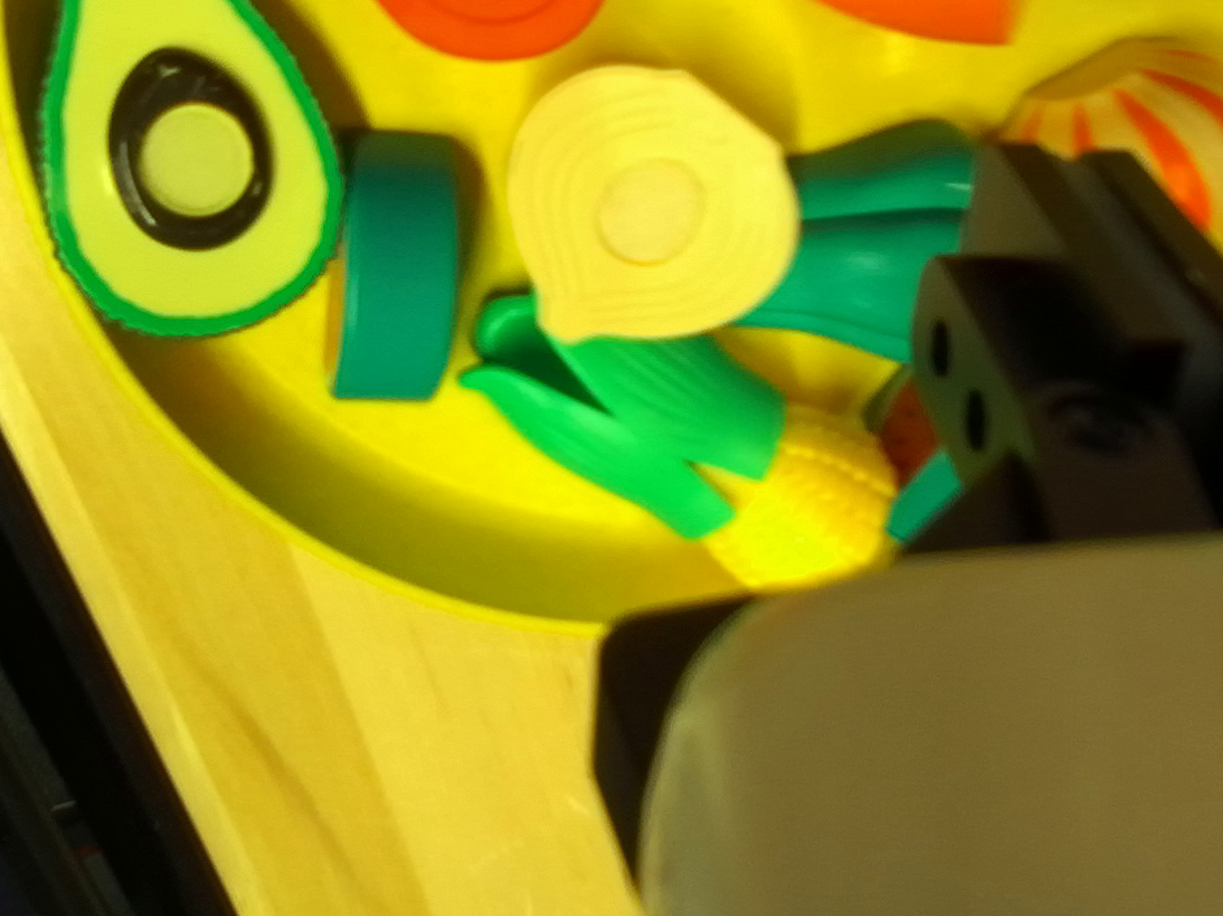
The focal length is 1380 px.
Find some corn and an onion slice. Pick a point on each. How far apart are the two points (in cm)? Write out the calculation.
Corn: pixel (811, 500), depth ≈ 10.3 cm
Onion slice: pixel (649, 208), depth ≈ 23.9 cm
Gap in the image plane ≈ 2.9 cm
Depth gap = 23.9 - 10.3 = 13.6 cm
Total distance = √(gap in the image plane² + depth gap²) = √(2.9² + 13.6²) = 13.9 cm
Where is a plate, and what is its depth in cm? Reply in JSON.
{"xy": [477, 586], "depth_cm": 27.4}
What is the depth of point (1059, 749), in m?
0.067
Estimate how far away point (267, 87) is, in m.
0.228
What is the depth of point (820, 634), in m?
0.075
